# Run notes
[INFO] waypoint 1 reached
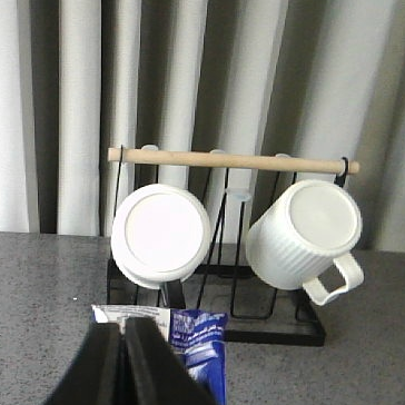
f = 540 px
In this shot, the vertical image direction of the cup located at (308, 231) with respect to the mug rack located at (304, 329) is up.
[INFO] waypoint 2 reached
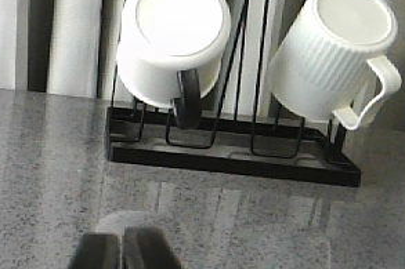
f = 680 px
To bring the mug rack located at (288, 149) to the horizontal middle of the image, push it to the left.
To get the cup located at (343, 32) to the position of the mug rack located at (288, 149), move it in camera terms 1.5 centimeters left, 10.1 centimeters down and 12.7 centimeters forward.
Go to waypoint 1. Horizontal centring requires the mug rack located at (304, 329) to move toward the left.
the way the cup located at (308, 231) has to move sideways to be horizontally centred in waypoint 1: left.
